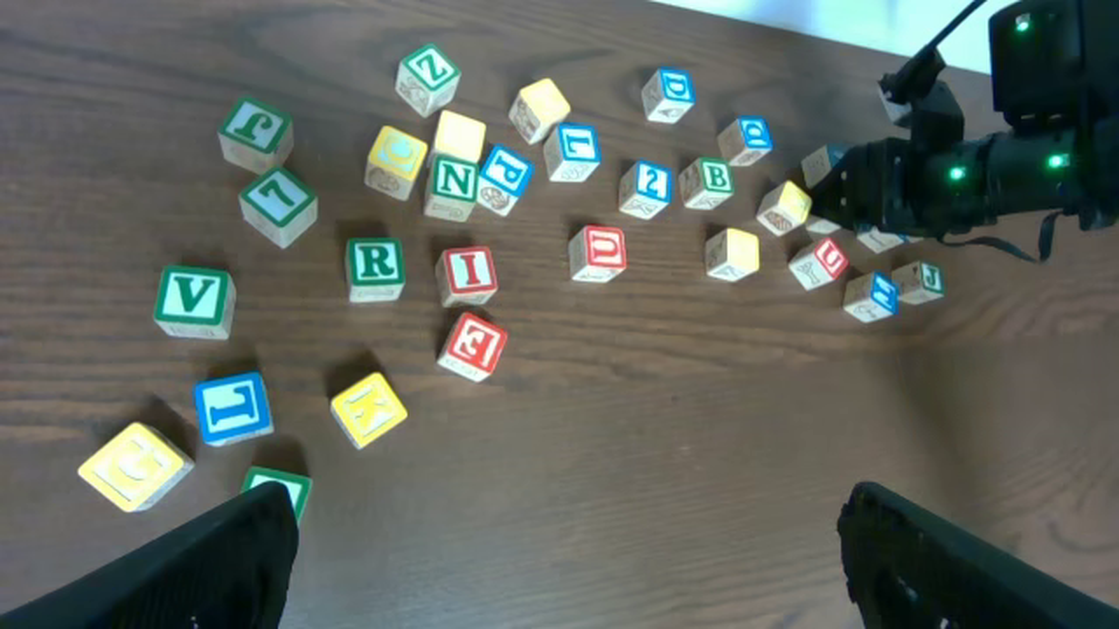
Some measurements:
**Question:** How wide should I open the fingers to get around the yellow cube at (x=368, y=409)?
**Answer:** Approx. 3.3 cm

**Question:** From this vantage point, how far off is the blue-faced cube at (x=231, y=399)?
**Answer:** Approx. 28.3 cm

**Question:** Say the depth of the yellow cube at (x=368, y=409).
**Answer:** Approx. 30.7 cm

